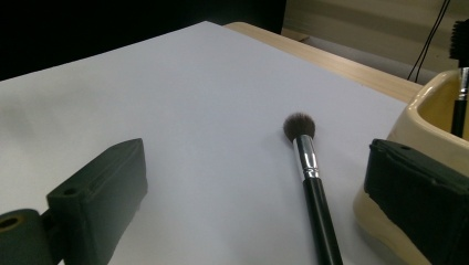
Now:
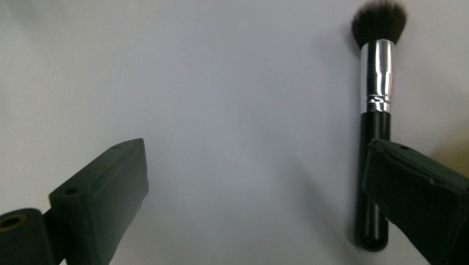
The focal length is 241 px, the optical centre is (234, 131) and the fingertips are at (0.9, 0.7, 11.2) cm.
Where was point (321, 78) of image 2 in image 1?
[270, 163]
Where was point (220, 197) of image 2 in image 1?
out of view
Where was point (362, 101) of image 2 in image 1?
[300, 173]
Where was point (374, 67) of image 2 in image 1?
[303, 151]
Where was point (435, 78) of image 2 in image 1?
[343, 158]
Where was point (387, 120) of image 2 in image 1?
[320, 184]
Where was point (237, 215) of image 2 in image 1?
out of view
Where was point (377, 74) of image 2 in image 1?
[306, 155]
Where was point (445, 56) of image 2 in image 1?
[344, 145]
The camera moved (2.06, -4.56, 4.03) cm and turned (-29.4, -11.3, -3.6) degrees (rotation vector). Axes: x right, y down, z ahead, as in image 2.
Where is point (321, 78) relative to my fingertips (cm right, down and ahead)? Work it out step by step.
In image 1: (270, 163)
Lens distortion: small
Corrected for the turn = (270, 163) rotated by (29.4, 11.3, 3.6) degrees = (328, 37)
Parallax in y = 37 - 78 = -41 px
Pixels from centre = 37 - 131 = -94 px
Depth = (focal length · move down - pixels from centre · move ahead) / parallax = (241 · (-4.56) - (-94) · 4.03) / (-41) = (-1098.96 - (-378.82)) / (-41) = -720.14 / (-41) = 17.6 cm
Right of the camera = (x - centre x) · depth / focal length = (321 - 234) · 17.6 / 241 = 6.4 cm
Down from the camera = (y - centre y) · depth / focal length = (78 - 131) · 17.6 / 241 = -3.9 cm
Offset = (right, down, depth) - fingertips = (6.4, -3.9, 17.6) - (0.9, 0.7, 11.2) = (5.5, -4.6, 6.4) cm
Between the fingers? no
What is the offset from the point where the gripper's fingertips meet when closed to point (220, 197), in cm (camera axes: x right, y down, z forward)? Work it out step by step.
In image 1: out of view, so can't triangulate
Estimated depth ≈ 15.9 cm
Right of the camera = (x - centre x) · depth / focal length = (220 - 234) · 15.9 / 241 = -0.9 cm
Down from the camera = (y - centre y) · depth / focal length = (197 - 131) · 15.9 / 241 = 4.4 cm
Offset = (right, down, depth) - fingertips = (-0.9, 4.4, 15.9) - (0.9, 0.7, 11.2) = (-1.8, 3.7, 4.7) cm
Between the fingers? no
